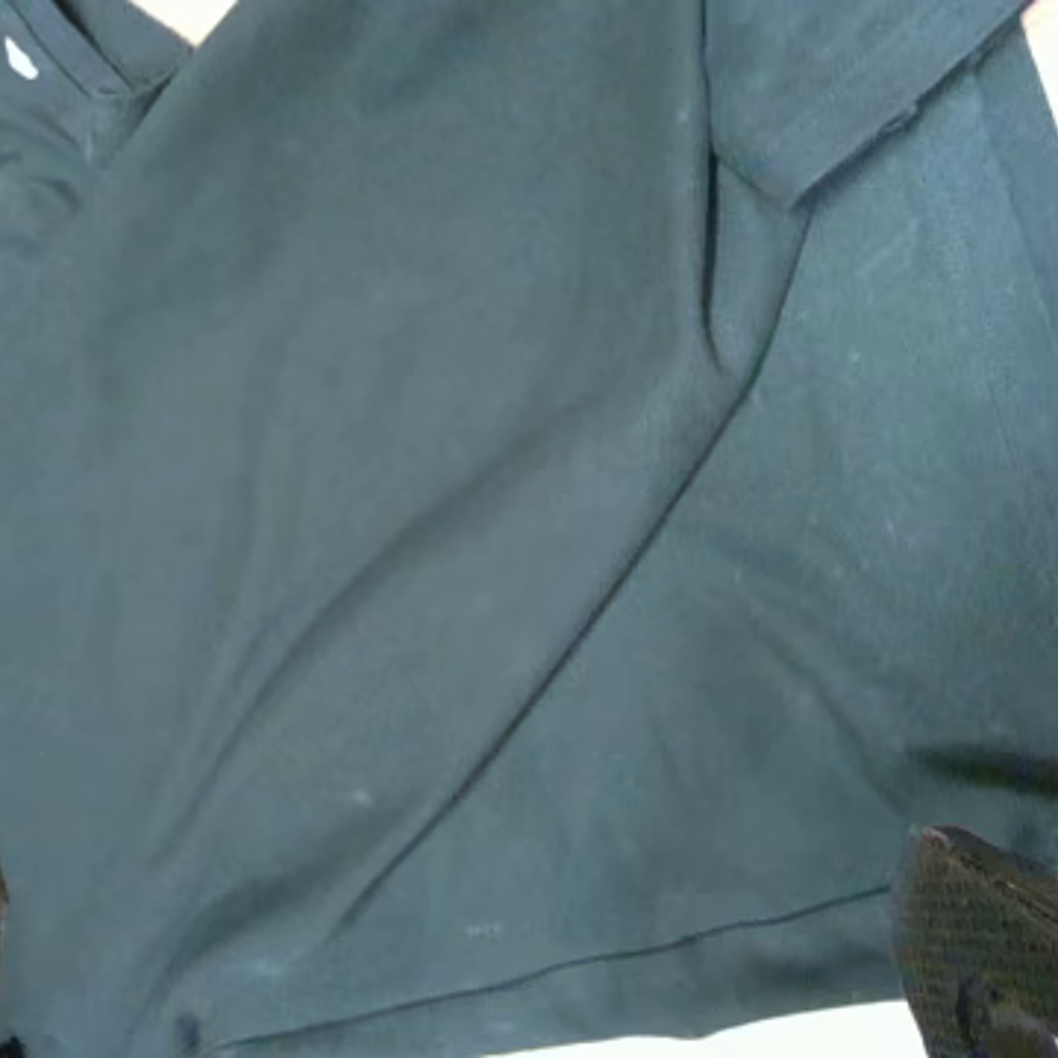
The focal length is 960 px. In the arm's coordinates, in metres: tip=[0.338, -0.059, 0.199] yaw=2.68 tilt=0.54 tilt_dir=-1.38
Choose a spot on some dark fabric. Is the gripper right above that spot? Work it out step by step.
Dark fabric: at (448, 518)
Going straight down, the gripper lands at: (679, 635)
Gap right in the picture ≈ -0.076 m
Gap up in the picture ≈ 0.035 m
Picture right, in the arm's axes = (cos(yaw), sin(yaw)) = (cos(2.68), sin(2.68)) = (-0.895, 0.445)
Picture up, in the arm's axes = (-sin(yaw), cos(yaw)) = (-0.445, -0.895)
Move = gap right × picture right + gap up × picture up = -0.076 × (-0.895, 0.445) + 0.035 × (-0.445, -0.895) = (0.052, -0.065) m
New position = tip + move = (0.338, -0.059) + (0.052, -0.065) = (0.390, -0.124) m
Distance to move = √(0.052² + (-0.065)²) = 0.083 m
Lined up (within 0.02 m)? 0.083 ≥ 0.02, so no
